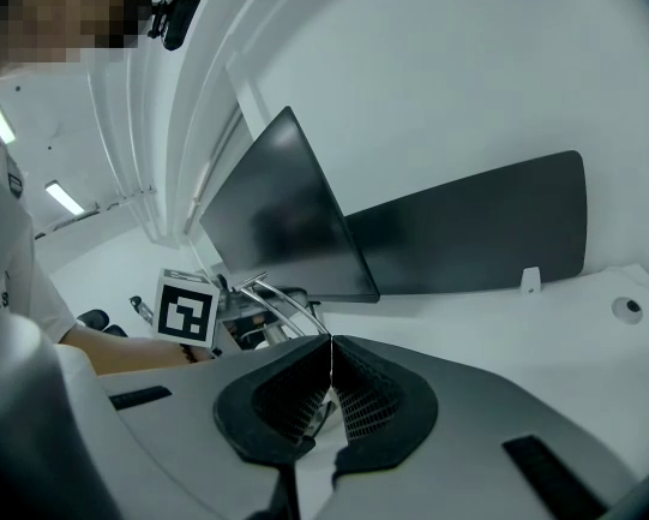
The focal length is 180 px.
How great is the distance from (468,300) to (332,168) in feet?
1.525

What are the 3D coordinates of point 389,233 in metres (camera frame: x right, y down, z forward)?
(0.143, -0.057, 0.382)

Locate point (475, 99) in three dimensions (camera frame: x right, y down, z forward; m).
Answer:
(0.279, -0.291, 0.195)

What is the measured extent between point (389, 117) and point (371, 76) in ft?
0.353

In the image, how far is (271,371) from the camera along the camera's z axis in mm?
67

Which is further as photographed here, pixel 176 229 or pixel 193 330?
pixel 176 229

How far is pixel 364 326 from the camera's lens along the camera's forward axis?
0.430 m

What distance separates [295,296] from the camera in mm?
259

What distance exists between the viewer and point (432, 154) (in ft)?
0.991

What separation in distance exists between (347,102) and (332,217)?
1.048ft

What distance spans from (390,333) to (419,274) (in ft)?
0.484

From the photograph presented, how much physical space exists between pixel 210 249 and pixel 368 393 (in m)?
2.784

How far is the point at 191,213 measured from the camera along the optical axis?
7.145 feet

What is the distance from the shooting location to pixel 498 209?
0.745 ft

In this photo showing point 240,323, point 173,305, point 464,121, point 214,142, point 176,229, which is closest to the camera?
point 173,305

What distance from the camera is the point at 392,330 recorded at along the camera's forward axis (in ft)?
1.225

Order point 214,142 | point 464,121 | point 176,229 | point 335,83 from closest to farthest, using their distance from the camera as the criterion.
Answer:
point 464,121 → point 335,83 → point 214,142 → point 176,229

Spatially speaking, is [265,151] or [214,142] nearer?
[265,151]

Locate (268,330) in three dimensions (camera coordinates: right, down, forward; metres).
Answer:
(-0.080, 0.102, 0.249)

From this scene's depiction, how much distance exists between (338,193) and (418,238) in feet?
0.825

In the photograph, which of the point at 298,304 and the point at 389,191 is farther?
the point at 389,191

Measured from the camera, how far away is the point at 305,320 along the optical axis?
55.5 centimetres

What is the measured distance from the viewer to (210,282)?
18.8 cm
